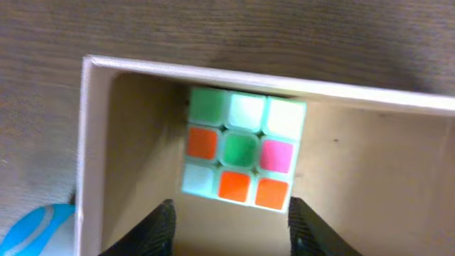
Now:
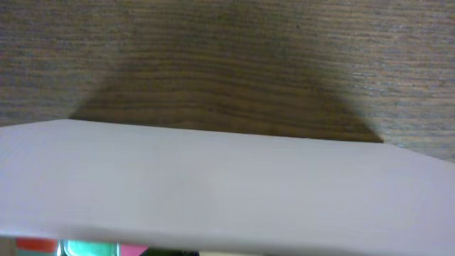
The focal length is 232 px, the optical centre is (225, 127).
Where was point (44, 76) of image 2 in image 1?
[172, 47]
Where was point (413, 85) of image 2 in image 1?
out of view
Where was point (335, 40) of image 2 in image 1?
[414, 27]
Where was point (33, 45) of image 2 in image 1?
[168, 23]
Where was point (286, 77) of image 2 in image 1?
[368, 56]
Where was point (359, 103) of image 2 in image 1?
[431, 80]
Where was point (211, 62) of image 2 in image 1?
[307, 42]
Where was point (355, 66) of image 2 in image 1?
[431, 49]
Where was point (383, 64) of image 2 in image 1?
out of view
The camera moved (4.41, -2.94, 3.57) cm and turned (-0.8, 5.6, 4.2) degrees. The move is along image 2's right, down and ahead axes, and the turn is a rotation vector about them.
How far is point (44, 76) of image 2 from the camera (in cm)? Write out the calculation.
Match in image 1: (172, 47)
Lens distortion: small
With the camera's turn undone = (172, 47) rotated by (0.8, -5.6, -4.2) degrees = (141, 46)
Shift in x = 141 − 44 = 97 px
Pixels from centre = 141 − 225 = -84 px
Depth = (focal length × move right − pixels from centre × move ahead) / shift = (232 × 4.41 − (-84) × 3.57) / 97 = (1023.12 − (-299.88)) / 97 = 1323 / 97 = 13.6 cm
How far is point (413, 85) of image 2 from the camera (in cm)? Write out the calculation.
Match in image 1: out of view, so can't triangulate
Depth ≈ 12.6 cm
